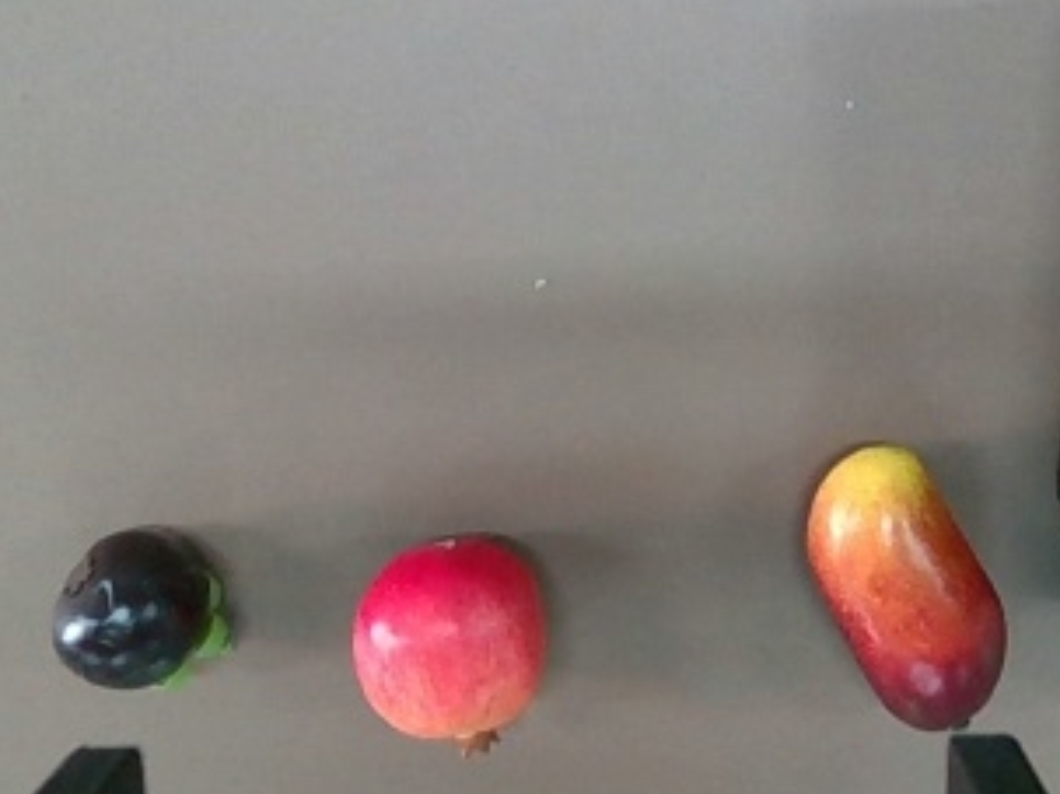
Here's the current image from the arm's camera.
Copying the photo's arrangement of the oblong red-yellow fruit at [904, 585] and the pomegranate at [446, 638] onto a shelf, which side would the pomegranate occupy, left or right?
left
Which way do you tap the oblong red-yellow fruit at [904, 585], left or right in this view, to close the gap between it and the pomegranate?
left
